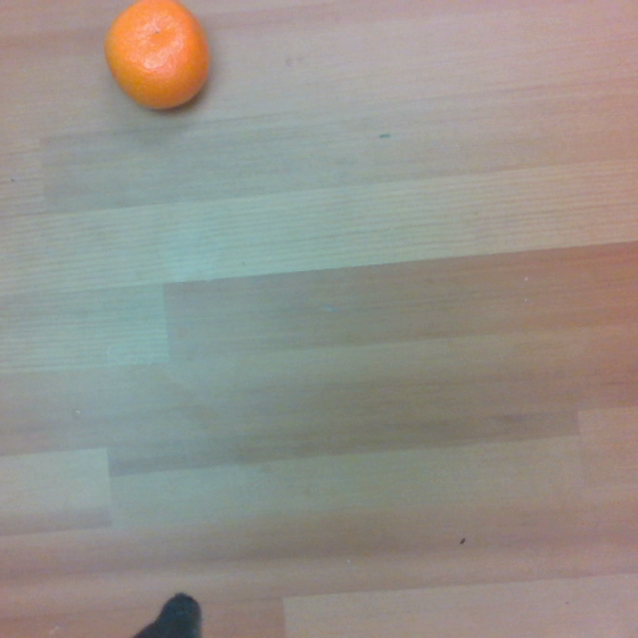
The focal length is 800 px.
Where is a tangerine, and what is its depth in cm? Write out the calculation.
Location: (158, 52)
Opposite edges: (105, 55), (210, 55)
Size in pixels = 210 - 105 = 105 px
Actual size ≈ 5.3 cm
Depth = focal length × actual size / size in pixels = 800 × 5.3 / 105 = 40.4 cm
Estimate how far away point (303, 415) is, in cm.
42.9
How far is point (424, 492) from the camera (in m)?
0.426
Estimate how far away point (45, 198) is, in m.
0.436
